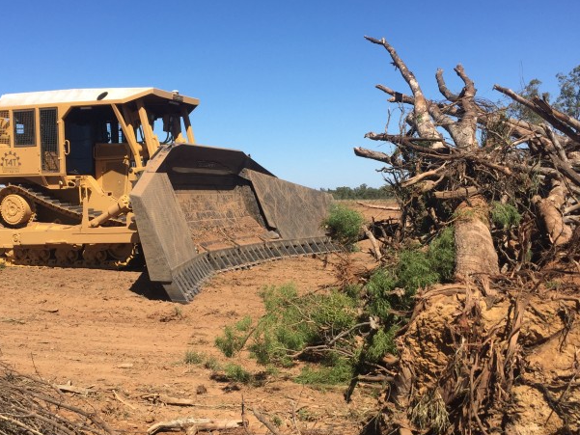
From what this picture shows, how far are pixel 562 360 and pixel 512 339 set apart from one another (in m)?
0.30

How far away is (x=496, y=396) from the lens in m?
3.35

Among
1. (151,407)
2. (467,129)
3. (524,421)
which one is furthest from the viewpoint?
(467,129)

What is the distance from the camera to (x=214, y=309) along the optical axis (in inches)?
344

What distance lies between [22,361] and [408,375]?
4.28 metres

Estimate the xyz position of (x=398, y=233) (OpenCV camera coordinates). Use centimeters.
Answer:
(115, 18, 662)

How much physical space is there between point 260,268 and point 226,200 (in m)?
1.91

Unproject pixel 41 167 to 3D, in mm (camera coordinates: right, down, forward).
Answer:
(-5049, -1019, 12224)

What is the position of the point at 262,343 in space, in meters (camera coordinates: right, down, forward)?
(-0.28, 1.33, 6.38)

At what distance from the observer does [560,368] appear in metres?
3.37

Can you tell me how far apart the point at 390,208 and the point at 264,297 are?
195cm

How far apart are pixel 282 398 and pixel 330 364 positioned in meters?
0.86

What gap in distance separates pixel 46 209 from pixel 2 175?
1.18 meters

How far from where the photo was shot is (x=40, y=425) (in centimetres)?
369

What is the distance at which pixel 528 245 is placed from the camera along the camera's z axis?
17.1 feet

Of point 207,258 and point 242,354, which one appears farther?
point 207,258

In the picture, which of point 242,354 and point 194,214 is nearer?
point 242,354

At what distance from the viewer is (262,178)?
13887mm

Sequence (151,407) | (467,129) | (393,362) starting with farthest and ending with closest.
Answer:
(467,129) → (151,407) → (393,362)

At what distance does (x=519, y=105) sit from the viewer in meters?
7.77

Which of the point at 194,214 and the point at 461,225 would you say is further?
the point at 194,214

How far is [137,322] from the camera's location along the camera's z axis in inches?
319

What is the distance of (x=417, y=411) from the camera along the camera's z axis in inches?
140
